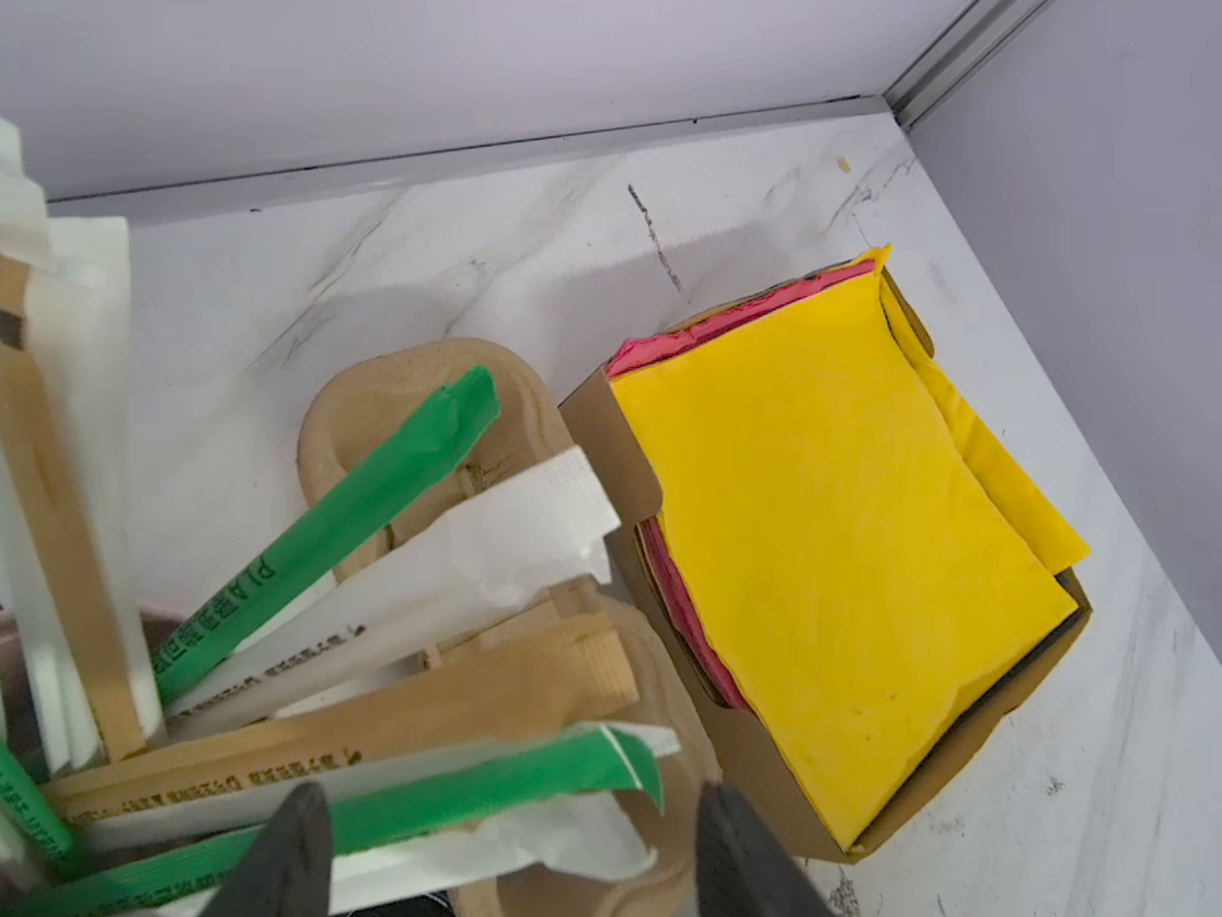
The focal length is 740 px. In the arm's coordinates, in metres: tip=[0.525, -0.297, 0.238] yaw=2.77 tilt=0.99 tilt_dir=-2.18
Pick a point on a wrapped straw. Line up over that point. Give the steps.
Wrapped straw: at (437, 798)
Going straight down, the gripper lands at: (452, 833)
Gap right in the image ≈ -0.002 m
Gap up in the image ≈ 0.005 m
Image right, in the arm's axes = (cos(yaw), sin(yaw)) = (cos(2.77), sin(2.77)) = (-0.932, 0.363)
Image up, in the arm's axes = (-sin(yaw), cos(yaw)) = (-0.363, -0.932)
Move = gap right · image right + gap up · image up = -0.002 · (-0.932, 0.363) + 0.005 · (-0.363, -0.932) = (0.000, -0.005) m
Goal = tip + move = (0.525, -0.297) + (0.000, -0.005) = (0.525, -0.302) m
Distance to move = √(0.000² + (-0.005)²) = 0.005 m
Already lined up (within 0.02 m)? 0.005 < 0.02, so yes
